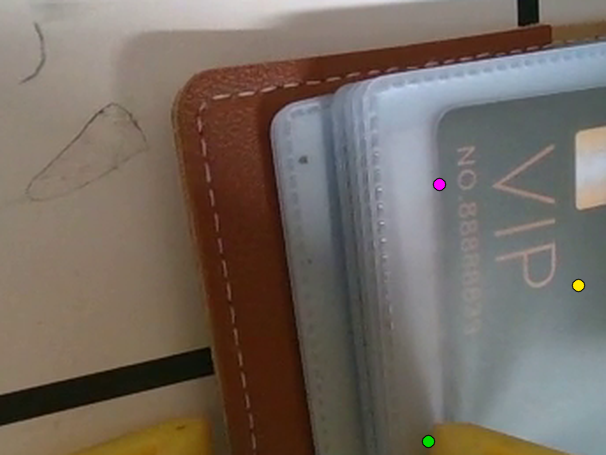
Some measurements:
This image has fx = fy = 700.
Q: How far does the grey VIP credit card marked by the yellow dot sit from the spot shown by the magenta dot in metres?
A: roughly 0.027 metres
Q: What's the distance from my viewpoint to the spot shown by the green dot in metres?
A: roughly 0.091 metres
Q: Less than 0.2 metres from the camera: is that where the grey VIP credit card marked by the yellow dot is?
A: yes
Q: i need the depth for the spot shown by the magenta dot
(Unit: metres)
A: roughly 0.083 metres
